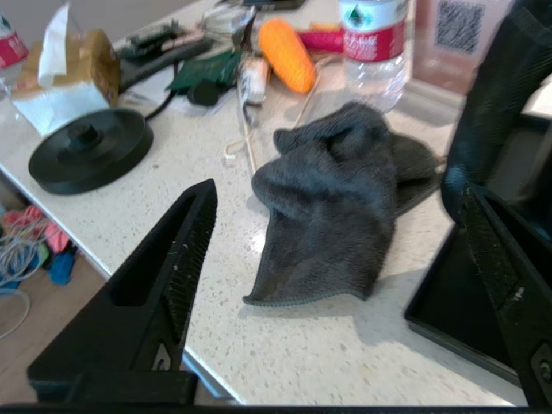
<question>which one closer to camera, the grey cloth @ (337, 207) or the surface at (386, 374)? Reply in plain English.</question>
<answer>Between the grey cloth @ (337, 207) and the surface at (386, 374), the one closer to the camera is the surface at (386, 374).</answer>
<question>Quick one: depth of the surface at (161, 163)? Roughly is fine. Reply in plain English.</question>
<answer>The surface at (161, 163) appears at a camera distance of 42 cm.</answer>
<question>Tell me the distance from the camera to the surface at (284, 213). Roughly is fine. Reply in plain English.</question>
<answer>The camera is separated from the surface at (284, 213) by 32 cm.</answer>
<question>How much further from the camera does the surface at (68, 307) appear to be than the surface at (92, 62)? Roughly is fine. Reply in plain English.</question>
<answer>The surface at (68, 307) sits deeper in the scene than the surface at (92, 62), by 90 cm.</answer>
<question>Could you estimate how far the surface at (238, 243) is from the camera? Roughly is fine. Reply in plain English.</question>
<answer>The camera depth at the surface at (238, 243) is 32 cm.</answer>
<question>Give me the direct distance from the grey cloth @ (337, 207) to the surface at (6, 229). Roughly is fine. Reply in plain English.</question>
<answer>The direct distance between the grey cloth @ (337, 207) and the surface at (6, 229) works out to 185 cm.</answer>
